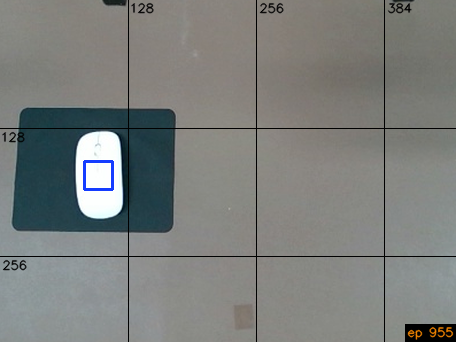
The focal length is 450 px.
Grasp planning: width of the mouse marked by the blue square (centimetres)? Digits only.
6.2
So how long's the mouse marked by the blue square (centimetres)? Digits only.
11.3
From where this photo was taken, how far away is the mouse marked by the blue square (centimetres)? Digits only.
56.1
